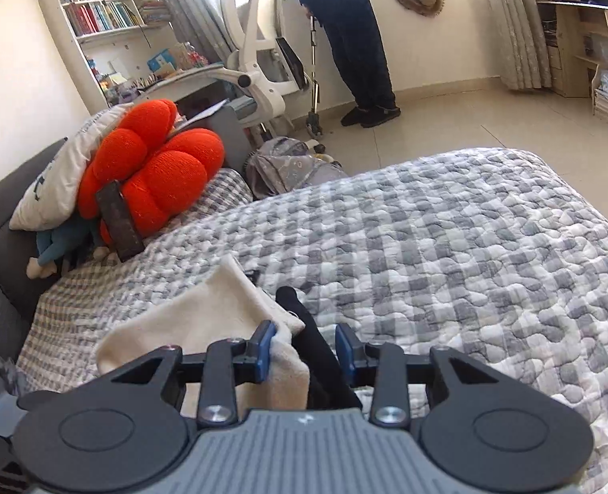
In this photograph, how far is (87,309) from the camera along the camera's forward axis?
1.488ft

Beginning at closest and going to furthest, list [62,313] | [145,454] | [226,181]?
[145,454], [62,313], [226,181]

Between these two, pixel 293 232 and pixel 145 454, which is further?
pixel 293 232

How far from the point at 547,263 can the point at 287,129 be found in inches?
81.53

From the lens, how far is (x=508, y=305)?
6.98 inches

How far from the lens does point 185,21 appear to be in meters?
1.496

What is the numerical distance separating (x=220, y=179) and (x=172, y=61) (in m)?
1.467

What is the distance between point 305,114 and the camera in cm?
208.0

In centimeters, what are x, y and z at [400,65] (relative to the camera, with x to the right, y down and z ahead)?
(68.3, -130.1, 176.0)

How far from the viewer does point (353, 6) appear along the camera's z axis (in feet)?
4.211

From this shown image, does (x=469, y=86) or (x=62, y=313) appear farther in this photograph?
(x=469, y=86)

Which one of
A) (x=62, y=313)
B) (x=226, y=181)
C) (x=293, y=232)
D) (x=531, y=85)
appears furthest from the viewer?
(x=531, y=85)

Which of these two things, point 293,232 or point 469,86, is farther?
point 469,86

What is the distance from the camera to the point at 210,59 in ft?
5.322

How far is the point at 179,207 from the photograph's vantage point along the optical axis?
0.552m

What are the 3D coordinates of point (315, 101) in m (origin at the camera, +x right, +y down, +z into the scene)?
(0.075, -0.970, 1.810)

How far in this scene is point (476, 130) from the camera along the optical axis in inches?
48.60

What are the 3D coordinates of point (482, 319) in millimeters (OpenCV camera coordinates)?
(126, 50, 178)

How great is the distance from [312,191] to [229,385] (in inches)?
15.02

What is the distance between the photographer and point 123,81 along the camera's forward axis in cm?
118.0

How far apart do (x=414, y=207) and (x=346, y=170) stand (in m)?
1.085

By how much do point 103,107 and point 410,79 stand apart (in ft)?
6.435

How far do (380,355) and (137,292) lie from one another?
414 mm
